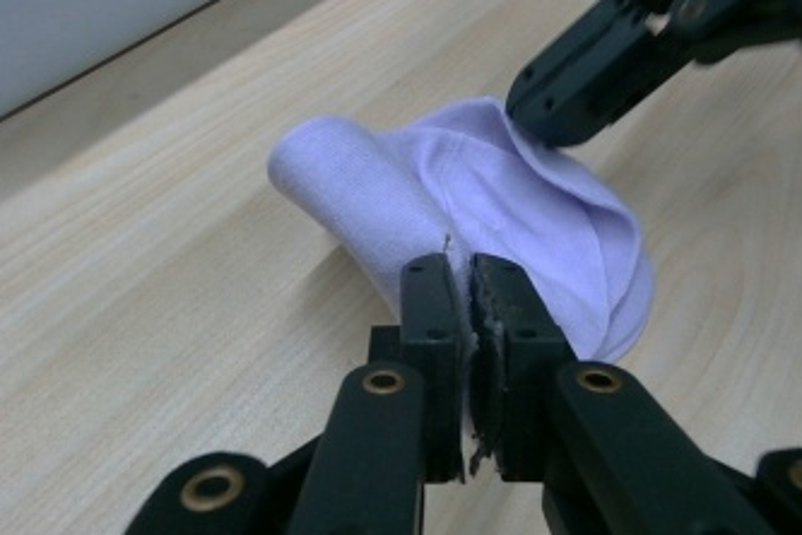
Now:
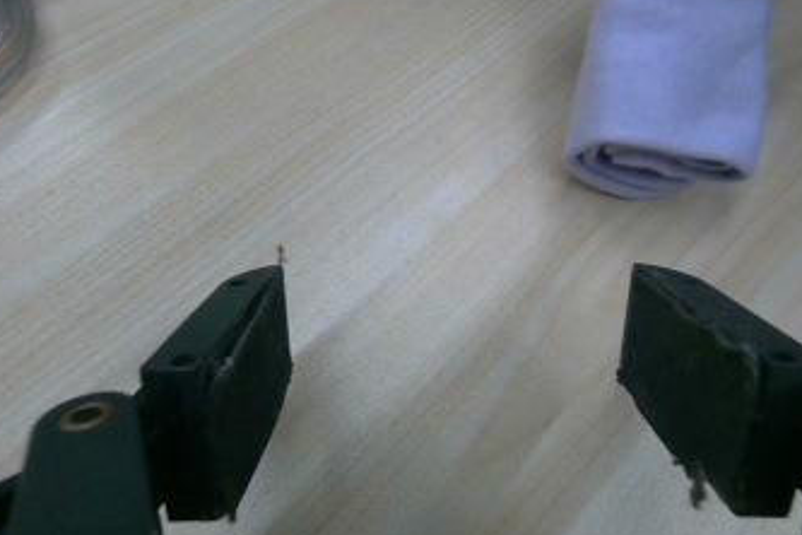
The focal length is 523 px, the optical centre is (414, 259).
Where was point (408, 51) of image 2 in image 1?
[318, 258]
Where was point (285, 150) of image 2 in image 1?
[190, 391]
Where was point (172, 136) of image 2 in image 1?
[70, 386]
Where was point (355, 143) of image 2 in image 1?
[263, 374]
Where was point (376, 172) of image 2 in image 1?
[285, 407]
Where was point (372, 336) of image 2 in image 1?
out of view
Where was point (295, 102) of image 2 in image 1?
[201, 331]
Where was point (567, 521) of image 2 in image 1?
out of view
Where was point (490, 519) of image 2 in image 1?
out of view
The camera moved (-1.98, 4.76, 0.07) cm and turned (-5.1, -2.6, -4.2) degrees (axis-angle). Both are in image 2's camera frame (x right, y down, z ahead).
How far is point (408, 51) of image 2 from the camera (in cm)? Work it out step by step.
Match in image 1: (318, 258)
Lens distortion: small
Without the rotation = (318, 258) rotated by (5.1, 2.6, 4.2) degrees = (344, 205)
Shift in y = 205 - 51 = 154 px
Pixels from centre = 205 - 259 = -54 px
Depth = (focal length × move down - pixels from centre × move ahead) / shift = (523 × 4.76 - (-54) × 0.07) / 154 = (2489.48 - (-3.78)) / 154 = 2493.26 / 154 = 16.2 cm
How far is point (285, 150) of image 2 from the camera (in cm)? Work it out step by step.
Match in image 1: (190, 391)
Lens distortion: small
Without the rotation = (190, 391) rotated by (5.1, 2.6, 4.2) degrees = (214, 325)
Shift in y = 325 - 150 = 175 px
Pixels from centre = 325 - 259 = 66 px
Depth = (focal length × move down - pixels from centre × move ahead) / shift = (523 × 4.76 - 66 × 0.07) / 175 = (2489.48 - 4.62) / 175 = 2484.86 / 175 = 14.2 cm
